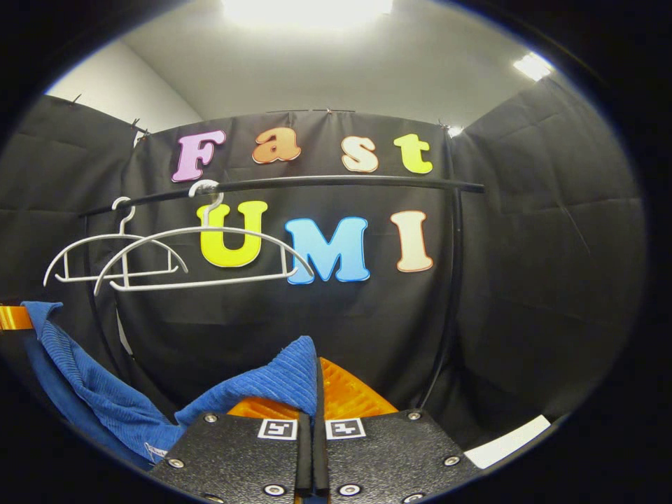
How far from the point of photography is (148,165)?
2.669ft

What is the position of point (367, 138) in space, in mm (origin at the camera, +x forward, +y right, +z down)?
(982, 174, -642)

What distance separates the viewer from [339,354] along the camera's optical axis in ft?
2.750

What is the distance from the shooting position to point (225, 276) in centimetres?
81.8

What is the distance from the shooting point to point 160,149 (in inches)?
32.57

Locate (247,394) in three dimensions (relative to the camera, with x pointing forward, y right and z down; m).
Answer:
(0.086, -0.043, 0.083)

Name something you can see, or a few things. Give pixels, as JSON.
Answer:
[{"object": "cloth", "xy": [92, 392]}]

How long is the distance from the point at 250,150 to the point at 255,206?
331mm

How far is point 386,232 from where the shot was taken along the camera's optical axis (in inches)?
36.83

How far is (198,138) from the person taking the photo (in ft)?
2.838

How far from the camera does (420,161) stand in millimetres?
994

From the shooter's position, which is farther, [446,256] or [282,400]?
[446,256]

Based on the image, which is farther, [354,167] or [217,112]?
[217,112]

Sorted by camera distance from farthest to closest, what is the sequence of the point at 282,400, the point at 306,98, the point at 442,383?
the point at 306,98 → the point at 442,383 → the point at 282,400

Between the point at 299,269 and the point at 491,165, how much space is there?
97.7cm

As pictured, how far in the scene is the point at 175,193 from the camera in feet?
0.992

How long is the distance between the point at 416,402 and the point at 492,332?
628 mm

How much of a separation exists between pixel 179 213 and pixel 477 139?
1.461 m
